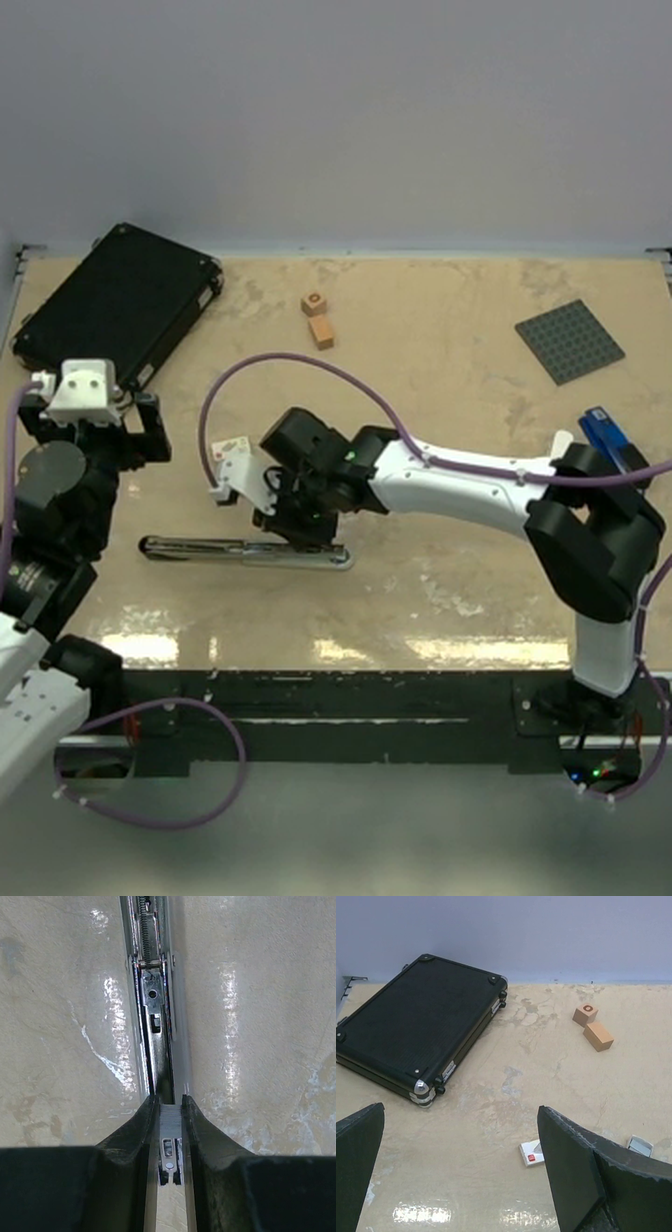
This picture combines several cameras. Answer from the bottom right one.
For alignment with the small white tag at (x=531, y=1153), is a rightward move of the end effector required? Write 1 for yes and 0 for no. 1
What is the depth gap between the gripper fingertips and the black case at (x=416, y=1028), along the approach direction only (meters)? 0.264 meters
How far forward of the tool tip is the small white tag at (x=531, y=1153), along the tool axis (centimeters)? 7.4 centimeters
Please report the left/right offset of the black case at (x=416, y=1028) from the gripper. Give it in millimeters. 87 millimeters to the left
